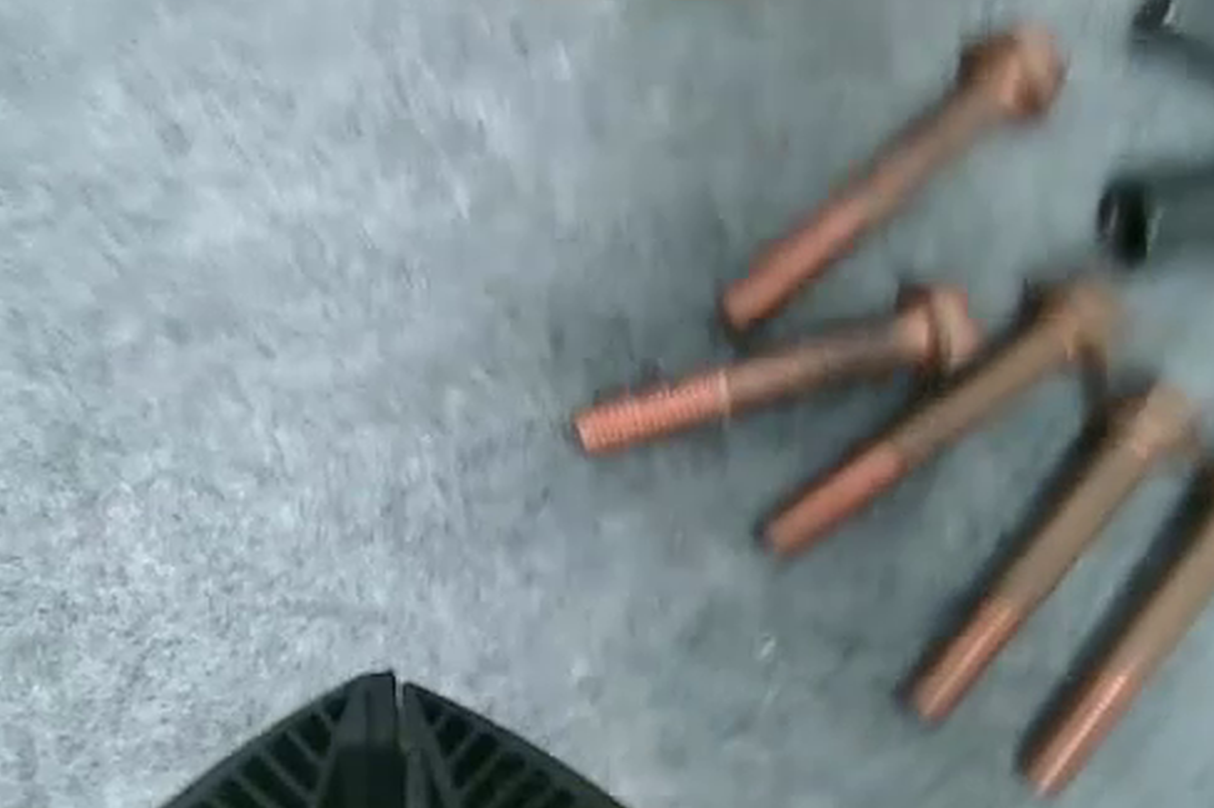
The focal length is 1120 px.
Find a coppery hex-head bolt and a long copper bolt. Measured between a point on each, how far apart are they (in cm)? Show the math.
Coppery hex-head bolt: pixel (1158, 423), depth ≈ 19.8 cm
Long copper bolt: pixel (931, 331), depth ≈ 20.1 cm
Difference in the image plane ≈ 4.2 cm
Depth difference = 20.1 - 19.8 = 0.3 cm
Distance = √(difference in the image plane² + depth difference²) = √(4.2² + 0.3²) = 4.2 cm
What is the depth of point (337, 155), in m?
0.222
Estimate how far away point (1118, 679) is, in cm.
20.4
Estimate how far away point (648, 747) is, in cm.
21.6
